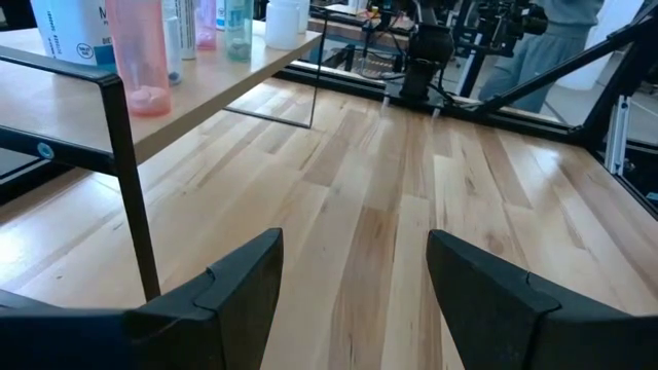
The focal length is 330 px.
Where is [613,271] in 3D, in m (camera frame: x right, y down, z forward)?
(0.307, 0.091, 0.358)

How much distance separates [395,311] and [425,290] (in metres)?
0.041

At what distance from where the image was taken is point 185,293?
6.4 cm

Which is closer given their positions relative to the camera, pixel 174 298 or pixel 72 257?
pixel 174 298

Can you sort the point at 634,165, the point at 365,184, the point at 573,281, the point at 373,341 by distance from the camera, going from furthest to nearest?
the point at 634,165, the point at 365,184, the point at 573,281, the point at 373,341

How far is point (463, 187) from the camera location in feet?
1.523

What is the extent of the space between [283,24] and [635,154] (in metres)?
0.734

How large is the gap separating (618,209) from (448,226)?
0.297m

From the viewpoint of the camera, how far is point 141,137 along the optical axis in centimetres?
15.7

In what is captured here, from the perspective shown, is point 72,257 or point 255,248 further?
point 72,257

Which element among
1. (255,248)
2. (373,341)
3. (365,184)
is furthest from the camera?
(365,184)

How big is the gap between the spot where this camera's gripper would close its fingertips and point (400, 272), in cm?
21.8

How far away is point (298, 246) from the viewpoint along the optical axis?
32.1cm

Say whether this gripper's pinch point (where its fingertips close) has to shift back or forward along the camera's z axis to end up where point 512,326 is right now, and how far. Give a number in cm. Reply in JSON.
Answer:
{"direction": "back", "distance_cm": 4.5}

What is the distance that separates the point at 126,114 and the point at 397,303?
0.240m

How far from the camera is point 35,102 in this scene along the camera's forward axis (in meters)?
0.168

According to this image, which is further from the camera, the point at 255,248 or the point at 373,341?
the point at 373,341

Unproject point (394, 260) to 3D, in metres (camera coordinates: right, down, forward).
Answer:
(0.062, 0.071, 0.325)

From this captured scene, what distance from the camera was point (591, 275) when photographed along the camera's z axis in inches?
13.71

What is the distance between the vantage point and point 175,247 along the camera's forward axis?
0.296 m

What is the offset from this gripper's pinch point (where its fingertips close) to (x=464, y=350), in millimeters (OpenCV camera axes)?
(24, 22, -26)

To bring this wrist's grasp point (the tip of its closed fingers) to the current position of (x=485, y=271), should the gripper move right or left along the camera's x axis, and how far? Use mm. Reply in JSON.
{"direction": "right", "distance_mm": 25}

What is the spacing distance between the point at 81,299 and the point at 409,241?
0.947ft

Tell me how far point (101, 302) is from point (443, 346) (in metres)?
0.258

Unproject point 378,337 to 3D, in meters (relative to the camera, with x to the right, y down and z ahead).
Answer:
(0.037, 0.115, 0.254)

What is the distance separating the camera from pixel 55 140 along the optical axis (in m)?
0.143

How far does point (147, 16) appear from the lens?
0.158m
